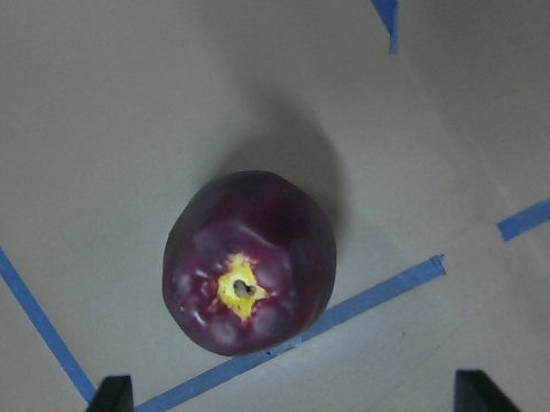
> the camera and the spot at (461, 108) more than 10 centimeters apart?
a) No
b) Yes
b) Yes
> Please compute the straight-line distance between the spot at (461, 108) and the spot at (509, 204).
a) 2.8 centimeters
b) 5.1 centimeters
b) 5.1 centimeters
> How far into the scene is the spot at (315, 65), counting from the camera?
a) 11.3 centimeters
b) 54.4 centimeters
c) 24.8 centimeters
c) 24.8 centimeters
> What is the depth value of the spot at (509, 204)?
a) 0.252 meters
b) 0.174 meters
a) 0.252 meters
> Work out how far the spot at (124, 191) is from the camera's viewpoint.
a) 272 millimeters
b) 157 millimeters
a) 272 millimeters
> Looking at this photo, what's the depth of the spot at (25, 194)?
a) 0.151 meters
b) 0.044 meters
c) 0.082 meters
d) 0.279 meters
d) 0.279 meters
